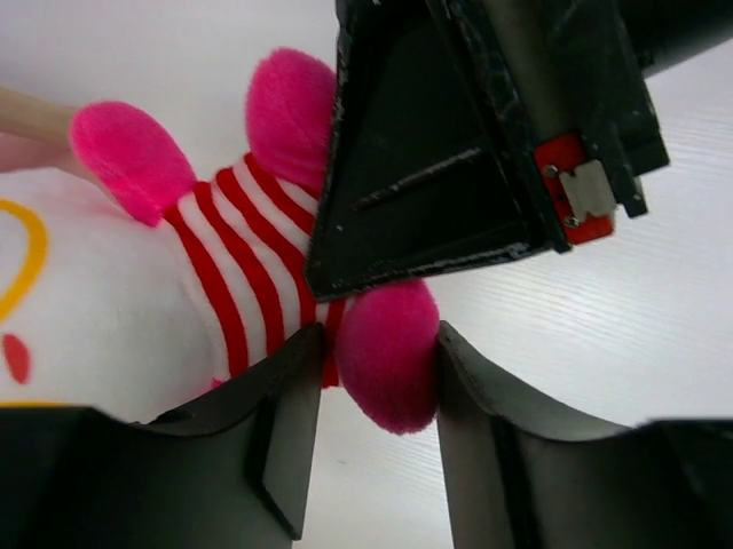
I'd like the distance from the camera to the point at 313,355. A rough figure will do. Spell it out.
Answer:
Thirteen centimetres.
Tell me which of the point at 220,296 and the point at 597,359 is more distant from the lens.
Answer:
The point at 597,359.
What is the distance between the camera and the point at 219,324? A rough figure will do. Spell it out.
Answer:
Fourteen centimetres.
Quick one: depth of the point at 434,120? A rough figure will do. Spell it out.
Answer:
Ten centimetres.
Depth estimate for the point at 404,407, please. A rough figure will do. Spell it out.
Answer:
Thirteen centimetres.
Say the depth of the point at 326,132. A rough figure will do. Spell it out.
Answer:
Thirteen centimetres.
